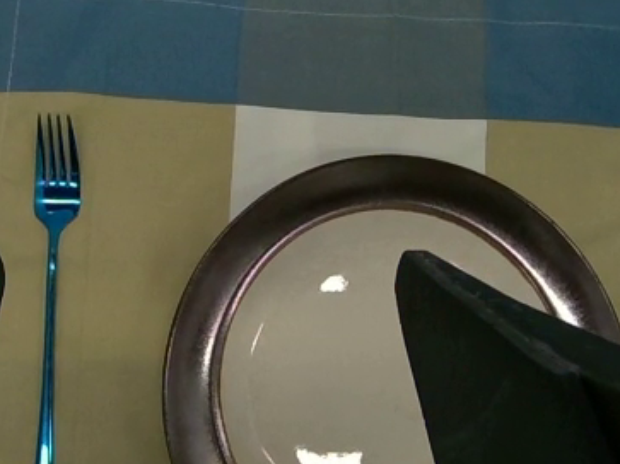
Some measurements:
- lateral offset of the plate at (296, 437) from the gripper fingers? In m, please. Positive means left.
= -0.041
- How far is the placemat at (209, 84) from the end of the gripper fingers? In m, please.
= 0.224
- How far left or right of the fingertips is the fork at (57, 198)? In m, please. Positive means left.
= 0.081
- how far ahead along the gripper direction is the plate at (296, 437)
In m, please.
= 0.028
